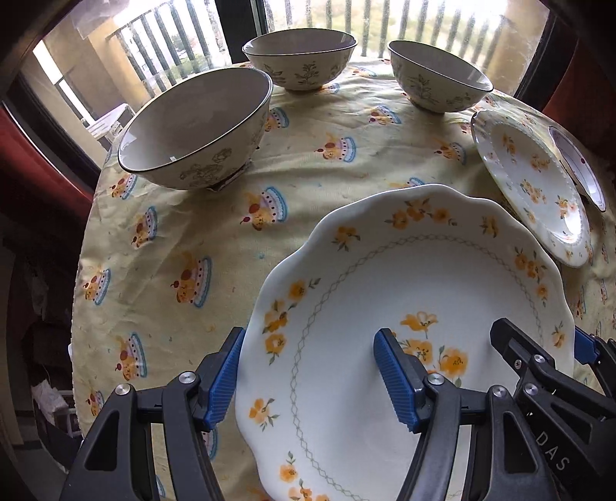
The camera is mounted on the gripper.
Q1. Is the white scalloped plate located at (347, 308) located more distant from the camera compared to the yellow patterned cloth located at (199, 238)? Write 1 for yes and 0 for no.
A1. 0

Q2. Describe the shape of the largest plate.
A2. Round with a scalloped, wavy edge

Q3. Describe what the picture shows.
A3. Black gripper arms with blue pads are positioned around a large white plate with orange-yellow flowers, on a patterned yellow cloth with three bowls and other dishes near a window.

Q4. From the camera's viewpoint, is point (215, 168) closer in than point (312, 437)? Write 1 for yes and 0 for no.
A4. 0

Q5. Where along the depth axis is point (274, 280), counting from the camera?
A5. 109 mm

